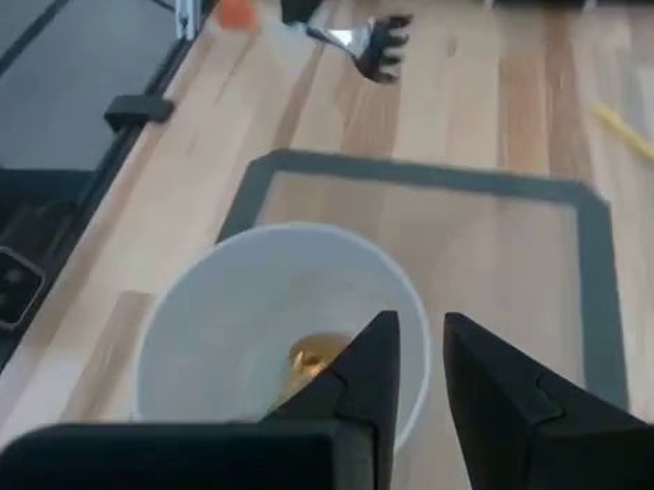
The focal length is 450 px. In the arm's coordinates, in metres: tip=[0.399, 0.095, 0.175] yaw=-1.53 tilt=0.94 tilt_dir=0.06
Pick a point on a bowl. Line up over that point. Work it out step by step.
Bowl: at (274, 341)
Where the gripper would land: (406, 456)
Gap right in the image ≈ -0.086 m
Gap up in the image ≈ 0.072 m
Image right, in the arm's axes = (cos(yaw), sin(yaw)) = (cos(-1.53), sin(-1.53)) = (0.041, -0.999)
Image up, in the arm's axes = (-sin(yaw), cos(yaw)) = (0.999, 0.041)
Move = gap right × image right + gap up × image up = -0.086 × (0.041, -0.999) + 0.072 × (0.999, 0.041) = (0.068, 0.089) m
Goal = tip + move = (0.399, 0.095) + (0.068, 0.089) = (0.467, 0.184) m
Length of the move = √(0.068² + 0.089²) = 0.112 m
Already lined up (within 0.02 m)? 0.112 ≥ 0.02, so no
